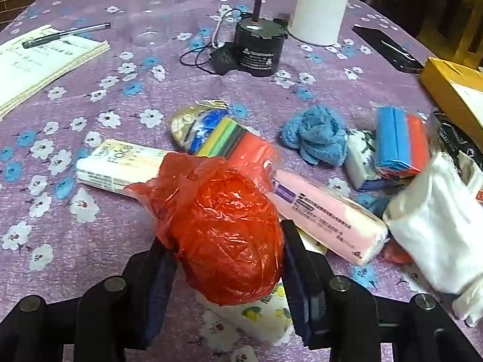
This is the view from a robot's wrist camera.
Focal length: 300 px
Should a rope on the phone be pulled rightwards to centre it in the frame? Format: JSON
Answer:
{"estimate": "no"}
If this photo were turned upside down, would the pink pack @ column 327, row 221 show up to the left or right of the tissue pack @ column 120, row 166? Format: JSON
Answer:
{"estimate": "left"}
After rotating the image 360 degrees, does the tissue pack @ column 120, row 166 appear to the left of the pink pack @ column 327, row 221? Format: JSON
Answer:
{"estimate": "yes"}
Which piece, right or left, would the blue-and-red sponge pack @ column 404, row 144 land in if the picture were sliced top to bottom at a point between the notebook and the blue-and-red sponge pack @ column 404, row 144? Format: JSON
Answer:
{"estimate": "right"}
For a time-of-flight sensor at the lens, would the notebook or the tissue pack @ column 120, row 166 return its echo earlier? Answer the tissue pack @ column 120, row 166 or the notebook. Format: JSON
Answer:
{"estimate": "the tissue pack"}
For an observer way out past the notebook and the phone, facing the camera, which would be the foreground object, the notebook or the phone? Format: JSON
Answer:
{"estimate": "the phone"}
